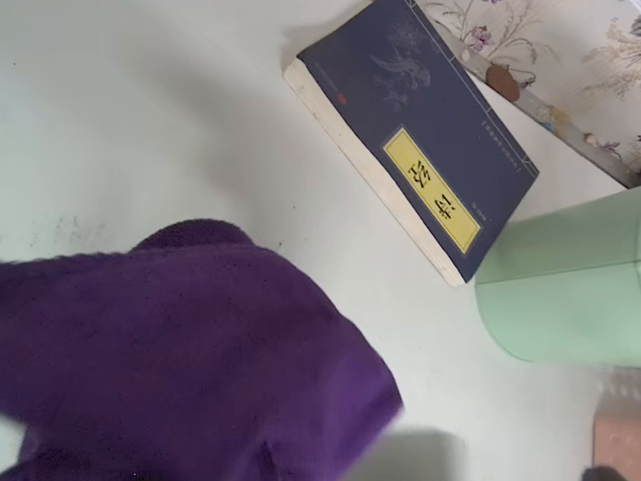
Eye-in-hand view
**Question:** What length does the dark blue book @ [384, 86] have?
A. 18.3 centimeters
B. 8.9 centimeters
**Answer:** A.

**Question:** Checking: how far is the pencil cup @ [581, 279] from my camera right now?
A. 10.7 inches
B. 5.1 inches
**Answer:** A.

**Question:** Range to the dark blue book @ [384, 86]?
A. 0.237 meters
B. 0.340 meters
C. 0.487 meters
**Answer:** B.

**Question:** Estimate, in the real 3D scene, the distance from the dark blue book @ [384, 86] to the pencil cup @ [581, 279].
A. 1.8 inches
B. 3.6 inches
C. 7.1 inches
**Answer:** C.

